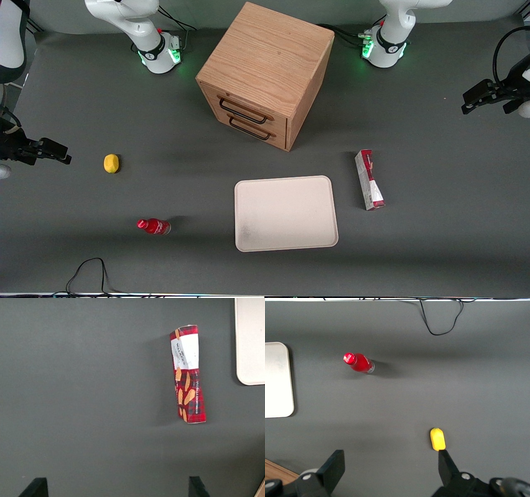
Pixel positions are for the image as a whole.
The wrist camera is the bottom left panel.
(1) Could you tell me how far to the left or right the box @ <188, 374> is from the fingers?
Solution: Close to 0.135 m to the right.
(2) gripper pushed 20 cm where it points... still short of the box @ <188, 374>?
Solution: Yes.
